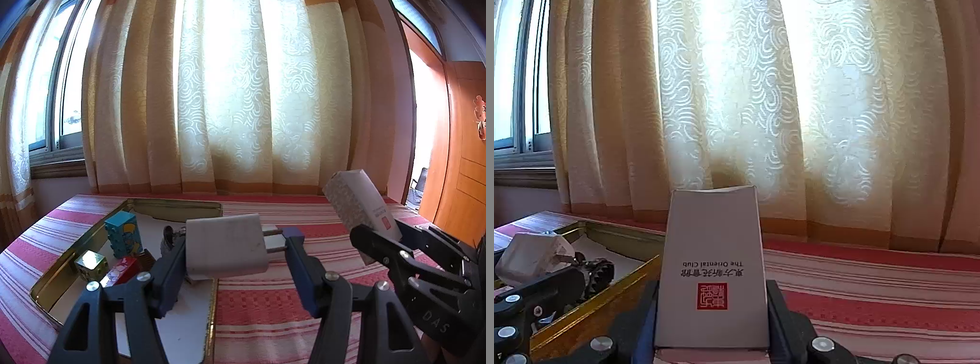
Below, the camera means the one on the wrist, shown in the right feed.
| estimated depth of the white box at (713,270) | 0.109m |
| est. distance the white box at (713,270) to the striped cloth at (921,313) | 0.299m |
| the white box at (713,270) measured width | 0.040m |
